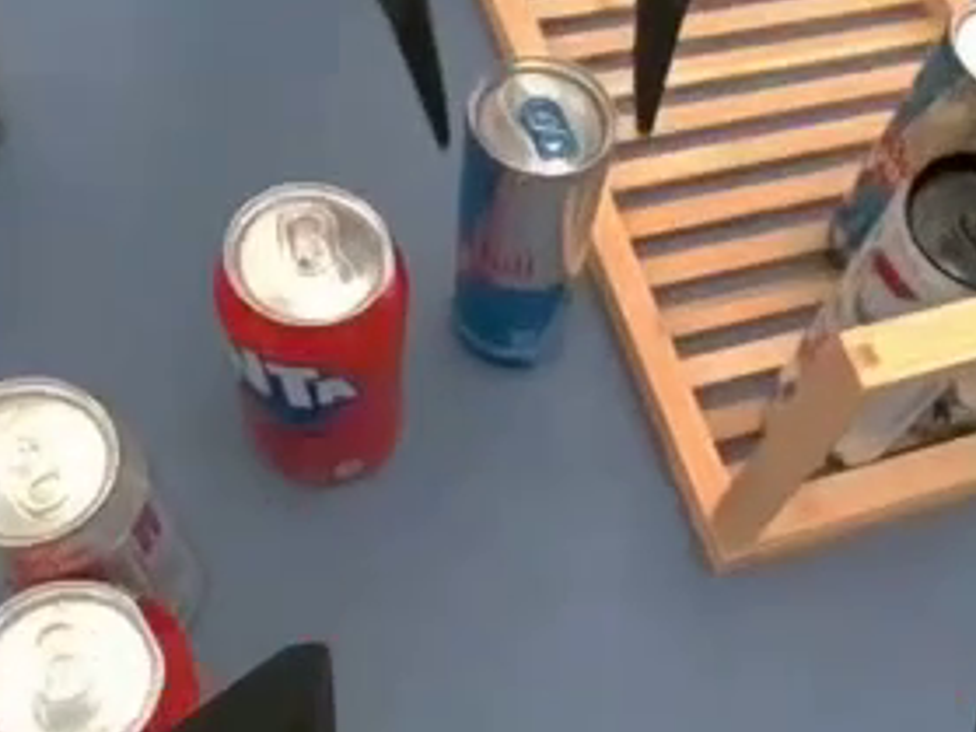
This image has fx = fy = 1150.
- Determine whether the red can @ (309,278) is narrower than 10 centimetres.
A: Yes
B: No
- A: Yes
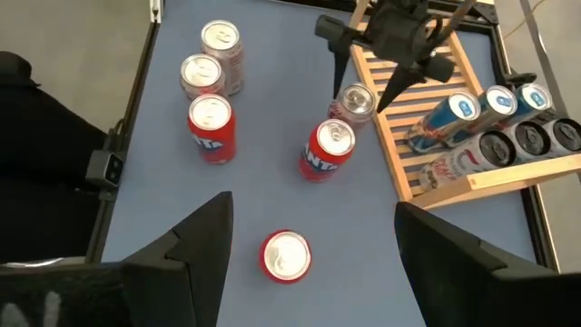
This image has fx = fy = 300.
- Determine whether the silver can @ (351,108) is narrower than 11 centimetres.
A: No
B: Yes
- B: Yes
